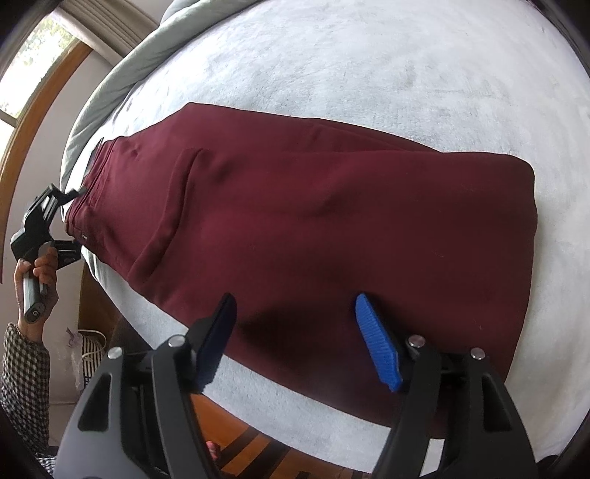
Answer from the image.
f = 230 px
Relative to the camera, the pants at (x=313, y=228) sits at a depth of 138 millimeters.
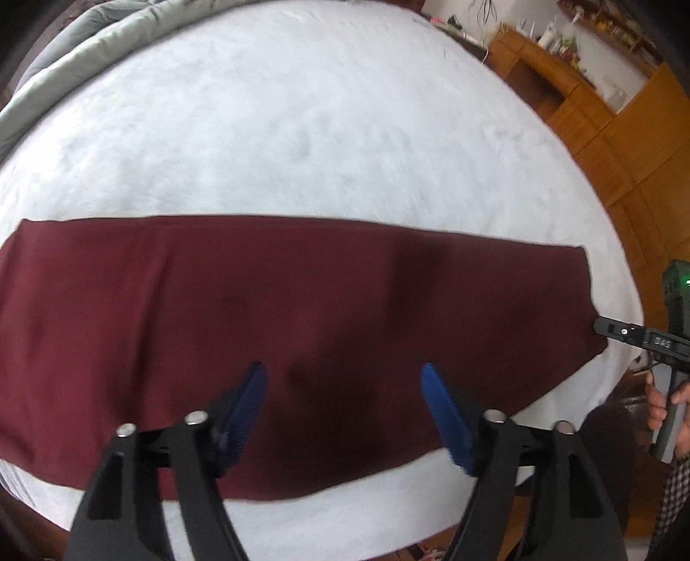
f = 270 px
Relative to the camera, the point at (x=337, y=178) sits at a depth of 218 millimeters.
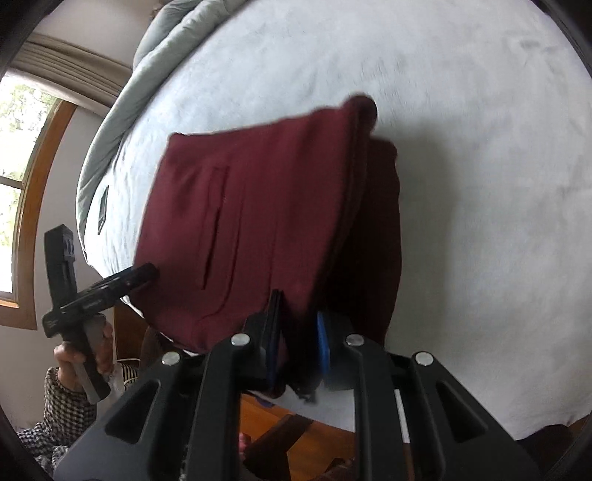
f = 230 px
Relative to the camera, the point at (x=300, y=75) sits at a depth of 242 millimeters.
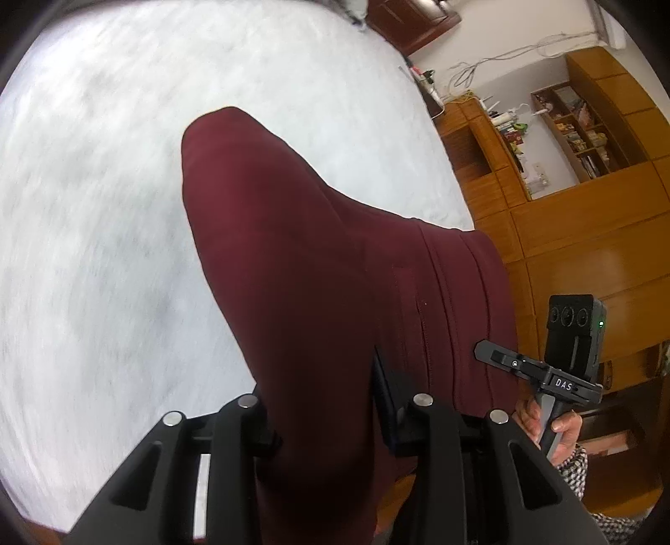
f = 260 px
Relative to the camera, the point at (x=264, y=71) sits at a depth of 293 millimeters.
